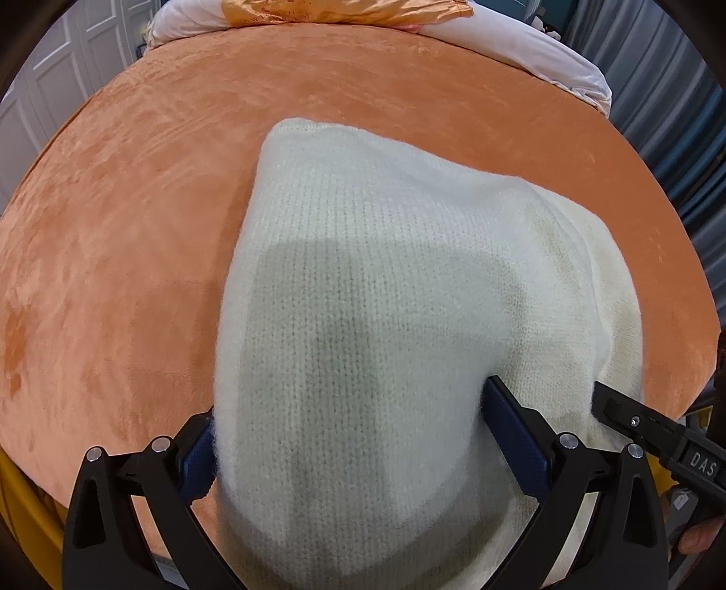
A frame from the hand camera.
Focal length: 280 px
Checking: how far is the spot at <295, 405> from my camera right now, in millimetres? 84 millimetres.
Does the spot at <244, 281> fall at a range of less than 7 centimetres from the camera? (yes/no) No.
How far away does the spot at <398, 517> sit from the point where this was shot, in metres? 0.080 metres.
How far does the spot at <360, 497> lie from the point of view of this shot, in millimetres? 79 millimetres.
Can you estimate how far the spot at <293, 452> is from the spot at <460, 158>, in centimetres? 25.7 centimetres.
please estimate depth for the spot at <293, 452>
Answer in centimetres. 7.9 centimetres.
